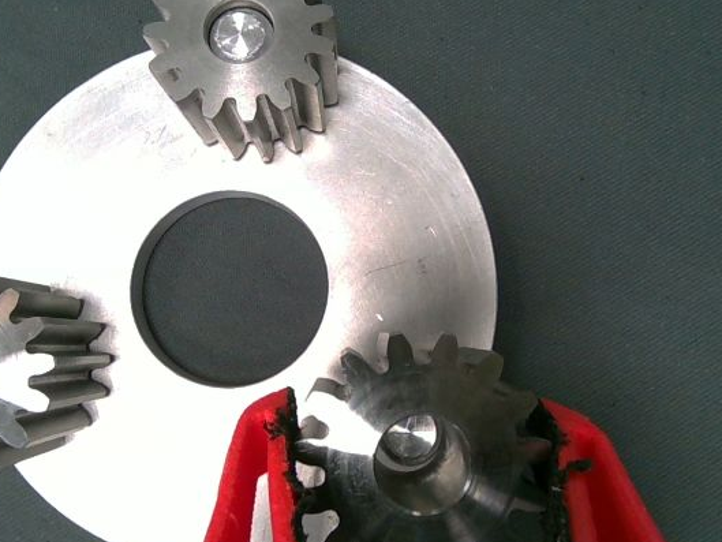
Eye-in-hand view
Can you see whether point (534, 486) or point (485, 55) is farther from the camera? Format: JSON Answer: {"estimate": "point (485, 55)"}
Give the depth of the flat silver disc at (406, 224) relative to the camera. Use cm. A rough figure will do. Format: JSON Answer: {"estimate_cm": 14}
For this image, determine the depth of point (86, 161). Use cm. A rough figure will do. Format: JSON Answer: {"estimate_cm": 14}
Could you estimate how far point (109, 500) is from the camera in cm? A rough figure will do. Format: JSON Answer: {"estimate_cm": 13}
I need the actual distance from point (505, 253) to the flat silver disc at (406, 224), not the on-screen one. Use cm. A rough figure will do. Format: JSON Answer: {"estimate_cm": 3}
